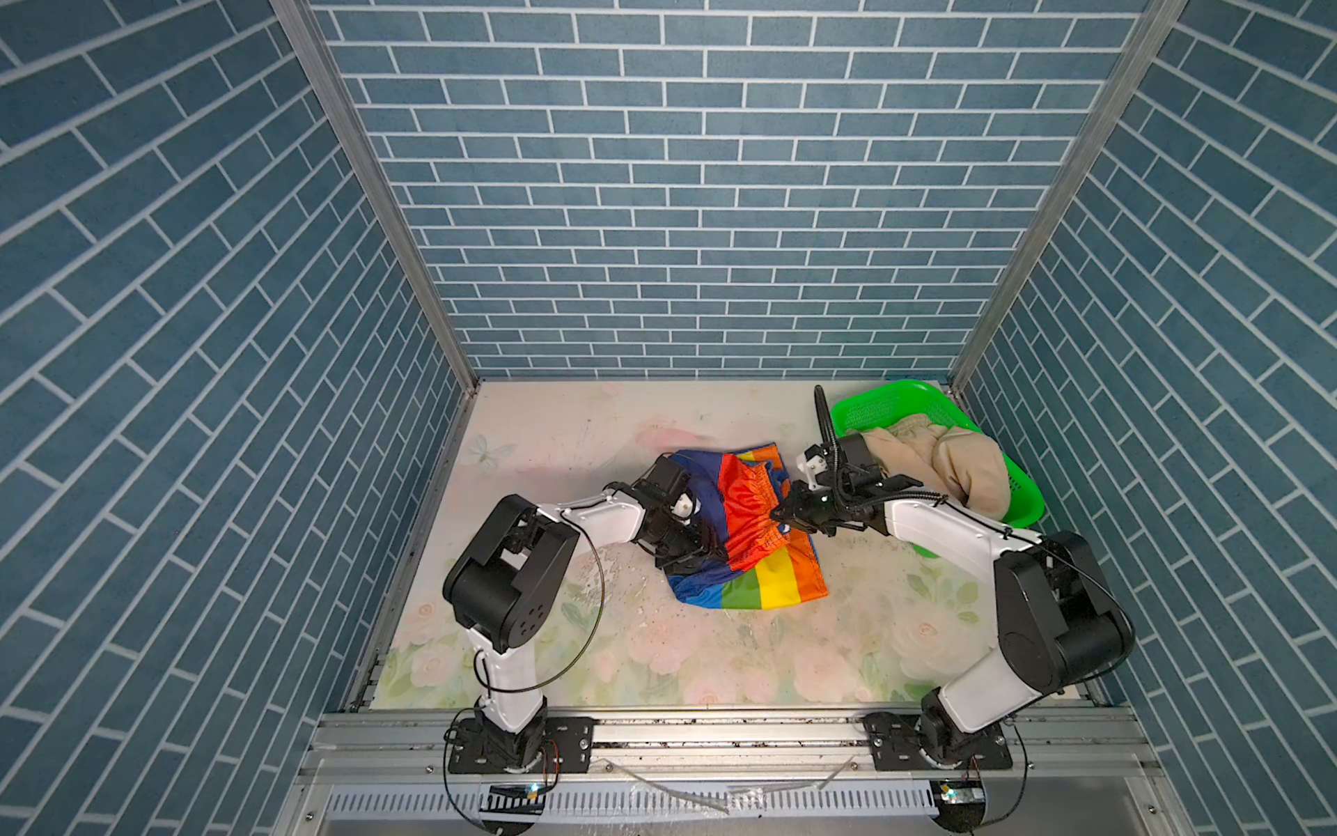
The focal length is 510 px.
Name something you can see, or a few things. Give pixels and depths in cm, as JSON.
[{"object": "aluminium base rail", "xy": [1115, 745], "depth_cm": 76.5}]
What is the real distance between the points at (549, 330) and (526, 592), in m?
0.805
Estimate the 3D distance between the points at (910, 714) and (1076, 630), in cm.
40.2
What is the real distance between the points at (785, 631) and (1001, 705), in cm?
35.8
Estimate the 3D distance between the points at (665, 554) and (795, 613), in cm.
25.7
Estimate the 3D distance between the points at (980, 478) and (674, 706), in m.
0.656
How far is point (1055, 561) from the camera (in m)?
0.511
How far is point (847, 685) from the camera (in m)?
0.813
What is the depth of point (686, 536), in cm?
84.0
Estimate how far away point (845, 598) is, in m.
0.902
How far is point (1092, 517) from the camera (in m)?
0.859
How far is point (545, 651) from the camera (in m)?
0.843
